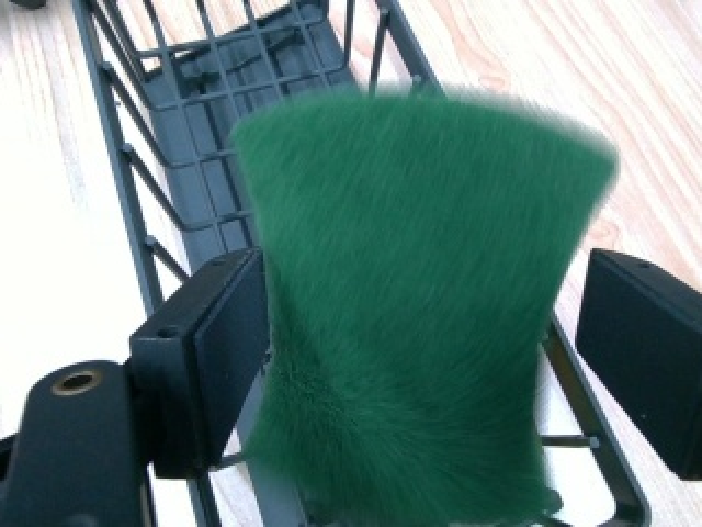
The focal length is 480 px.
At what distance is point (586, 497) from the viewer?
0.197 m

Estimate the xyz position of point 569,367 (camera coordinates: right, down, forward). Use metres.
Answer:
(0.046, 0.022, 0.096)

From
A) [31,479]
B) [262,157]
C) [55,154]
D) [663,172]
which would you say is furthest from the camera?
[663,172]

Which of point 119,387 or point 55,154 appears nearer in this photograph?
point 119,387

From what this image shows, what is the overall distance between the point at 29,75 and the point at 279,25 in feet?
0.429

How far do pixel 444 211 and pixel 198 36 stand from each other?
0.754ft

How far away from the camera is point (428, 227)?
88 millimetres

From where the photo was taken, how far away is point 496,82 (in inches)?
10.54

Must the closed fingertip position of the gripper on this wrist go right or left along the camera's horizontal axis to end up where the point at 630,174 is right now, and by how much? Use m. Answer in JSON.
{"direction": "right", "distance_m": 0.138}

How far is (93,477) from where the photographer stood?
0.050 meters

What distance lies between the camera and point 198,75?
226 millimetres

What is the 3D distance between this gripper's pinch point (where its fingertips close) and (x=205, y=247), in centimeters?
12.6

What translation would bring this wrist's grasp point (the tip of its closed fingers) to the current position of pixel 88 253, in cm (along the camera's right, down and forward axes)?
(-13.2, -1.1, 10.7)

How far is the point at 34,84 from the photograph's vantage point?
0.246 meters

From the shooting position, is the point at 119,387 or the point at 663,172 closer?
the point at 119,387

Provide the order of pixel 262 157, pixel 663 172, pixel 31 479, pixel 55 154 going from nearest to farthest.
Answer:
pixel 31 479 < pixel 262 157 < pixel 55 154 < pixel 663 172

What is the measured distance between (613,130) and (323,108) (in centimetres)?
23.7

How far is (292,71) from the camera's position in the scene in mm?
223

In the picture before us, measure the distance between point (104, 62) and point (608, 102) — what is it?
260mm

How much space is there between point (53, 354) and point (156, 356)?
169 mm

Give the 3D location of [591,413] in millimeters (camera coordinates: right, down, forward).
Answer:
(52, 32, 98)

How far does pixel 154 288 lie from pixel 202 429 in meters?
0.049

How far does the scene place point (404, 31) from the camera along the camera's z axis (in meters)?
0.152

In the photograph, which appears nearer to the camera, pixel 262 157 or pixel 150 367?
pixel 150 367

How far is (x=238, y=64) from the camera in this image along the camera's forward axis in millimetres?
225

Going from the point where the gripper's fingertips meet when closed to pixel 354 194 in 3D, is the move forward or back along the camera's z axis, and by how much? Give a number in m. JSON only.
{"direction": "back", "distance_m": 0.023}

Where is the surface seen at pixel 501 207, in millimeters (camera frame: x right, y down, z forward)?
(28, -10, 87)
